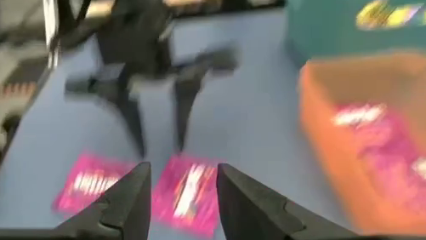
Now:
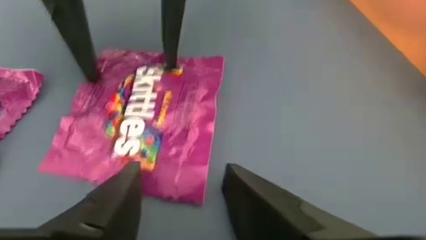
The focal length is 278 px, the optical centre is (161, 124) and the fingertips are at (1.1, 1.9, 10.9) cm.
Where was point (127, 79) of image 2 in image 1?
[185, 175]
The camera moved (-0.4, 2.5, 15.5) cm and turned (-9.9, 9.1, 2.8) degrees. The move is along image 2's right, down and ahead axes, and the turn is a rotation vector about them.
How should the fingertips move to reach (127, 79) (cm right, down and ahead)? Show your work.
Match in image 1: (185, 175)
Lens distortion: small
With the camera's turn undone = (185, 175) rotated by (9.9, -9.1, -2.8) degrees = (142, 126)
Shift in y = 126 - 79 = 47 px
Pixels from centre = 126 - 124 = 2 px
Depth = (focal length * move down - pixels from centre * move ahead) / shift = (278 * 2.5 - 2 * 15.5) / 47 = (695 - 31) / 47 = 664 / 47 = 14.1 cm
Right of the camera = (x - centre x) * depth / focal length = (127 - 161) * 14.1 / 278 = -1.7 cm
Down from the camera = (y - centre y) * depth / focal length = (79 - 124) * 14.1 / 278 = -2.3 cm
Offset = (right, down, depth) - fingertips = (-1.7, -2.3, 14.1) - (1.1, 1.9, 10.9) = (-2.8, -4.2, 3.2) cm
Between the fingers? no
